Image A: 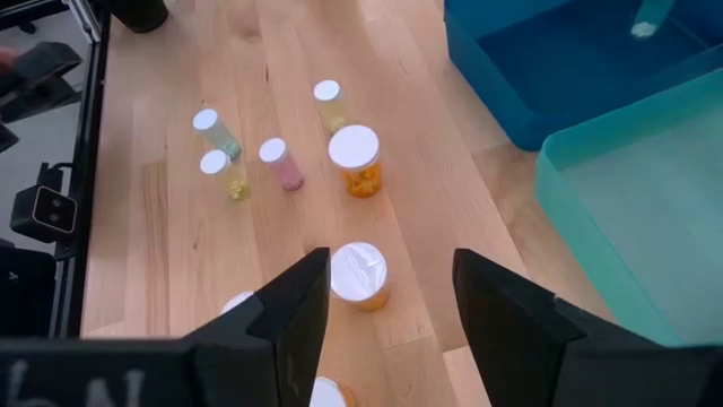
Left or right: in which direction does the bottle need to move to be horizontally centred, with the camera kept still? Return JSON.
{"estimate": "right"}
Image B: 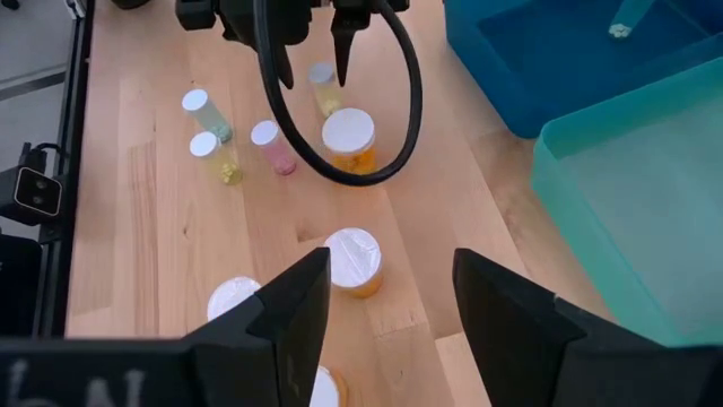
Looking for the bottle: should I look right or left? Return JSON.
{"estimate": "left"}
